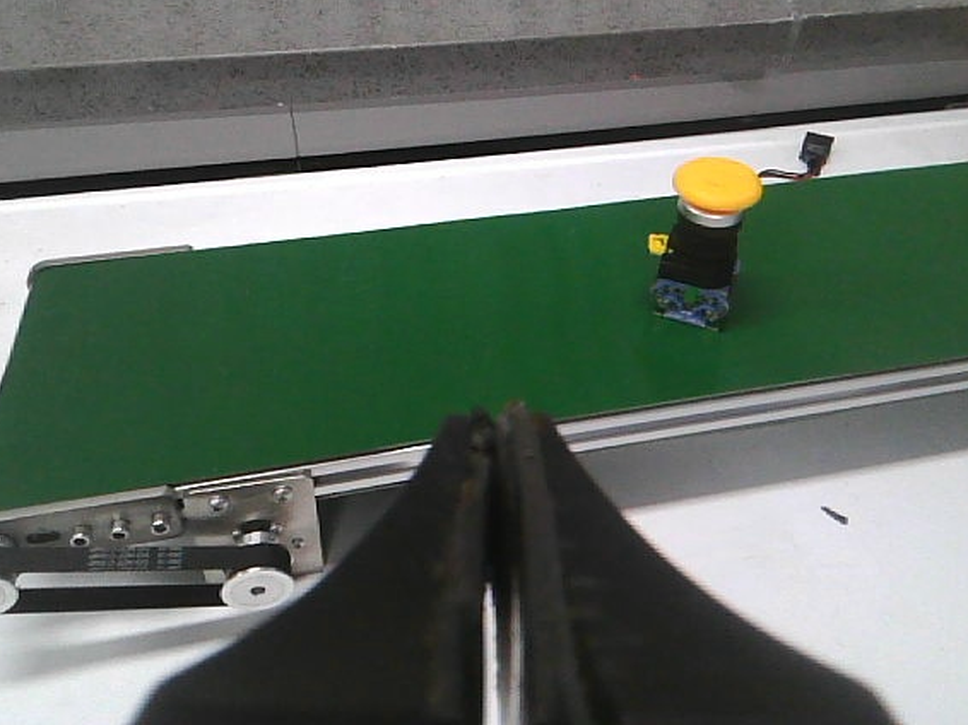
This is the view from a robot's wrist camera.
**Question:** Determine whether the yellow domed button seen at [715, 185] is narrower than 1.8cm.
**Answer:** No.

